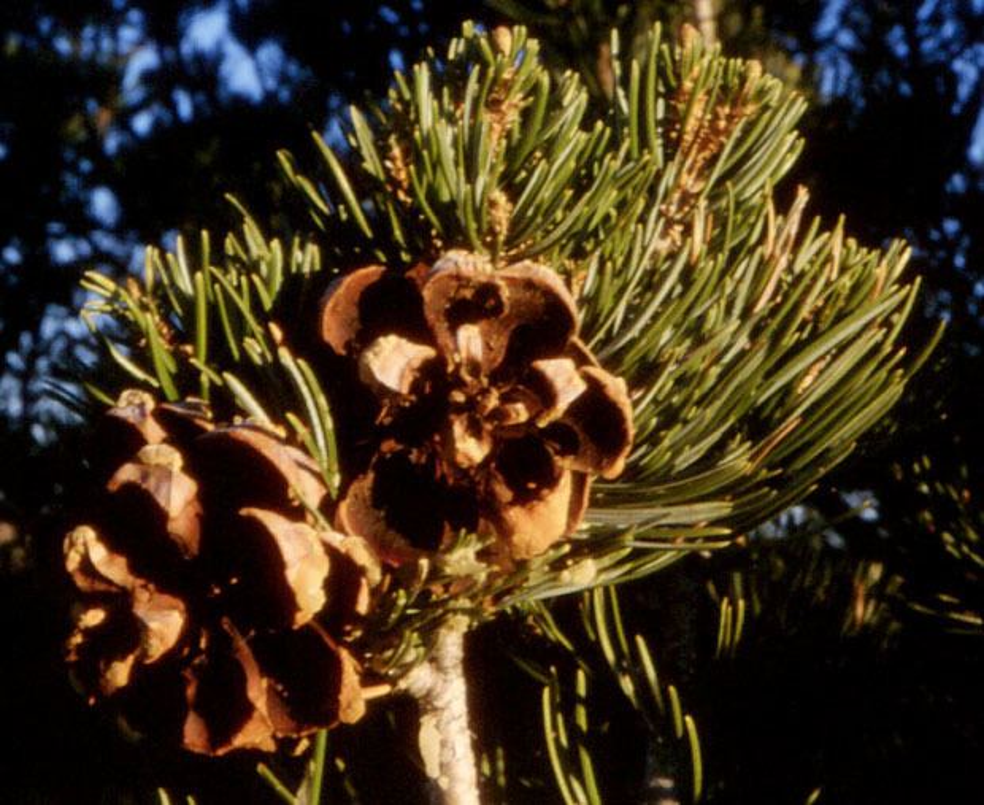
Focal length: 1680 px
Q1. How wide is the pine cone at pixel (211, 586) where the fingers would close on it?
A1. roughly 5.0 cm

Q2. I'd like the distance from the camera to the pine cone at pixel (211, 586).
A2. 22.5 cm, roughly.

